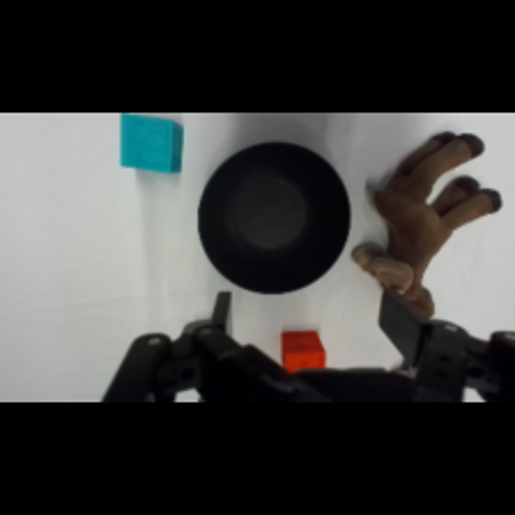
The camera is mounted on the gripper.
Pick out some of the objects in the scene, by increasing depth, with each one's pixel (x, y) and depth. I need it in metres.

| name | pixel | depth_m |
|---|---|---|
| teal block | [148, 143] | 0.317 |
| brown plush toy | [419, 228] | 0.337 |
| black bowl | [274, 217] | 0.383 |
| red block | [302, 350] | 0.393 |

